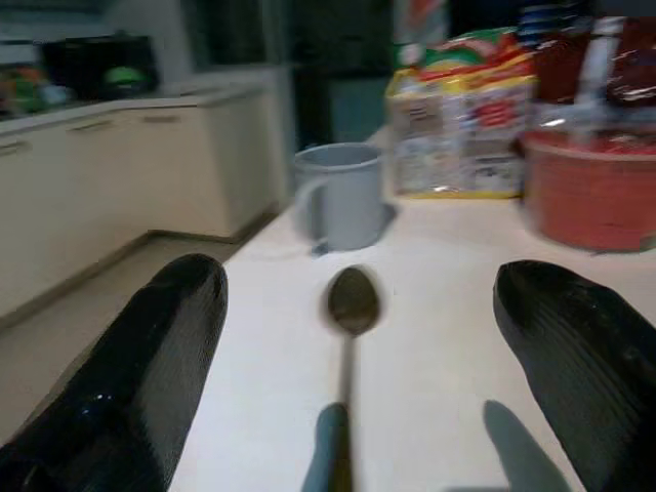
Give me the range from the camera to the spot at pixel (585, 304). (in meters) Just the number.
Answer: 0.071
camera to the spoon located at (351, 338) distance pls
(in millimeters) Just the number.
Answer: 258
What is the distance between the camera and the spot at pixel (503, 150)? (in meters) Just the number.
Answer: 0.414
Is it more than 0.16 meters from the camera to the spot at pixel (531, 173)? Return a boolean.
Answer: true
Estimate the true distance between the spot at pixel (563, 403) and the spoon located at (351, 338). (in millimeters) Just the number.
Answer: 187
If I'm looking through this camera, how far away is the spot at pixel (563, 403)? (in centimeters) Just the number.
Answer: 7.6
